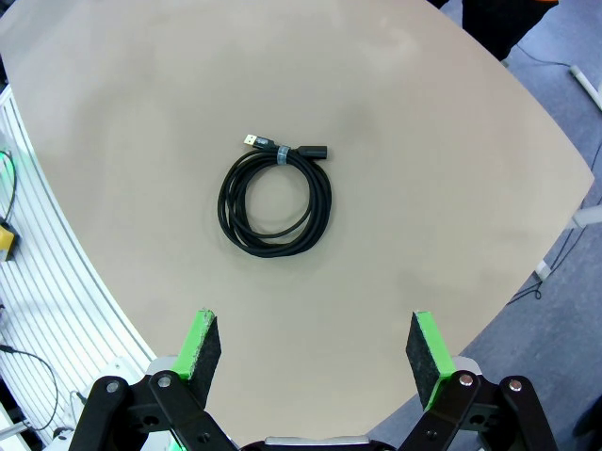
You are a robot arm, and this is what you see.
lens-to-surface at <369, 80> distance: 395 mm
camera-to-surface at <378, 208> distance: 377 mm
spatial distance the surface at <424, 184> to the surface at <378, 208>: 63 mm
line length the surface at <126, 145> to the surface at <264, 297>: 274 mm
camera-to-surface at <424, 184> distance: 376 mm
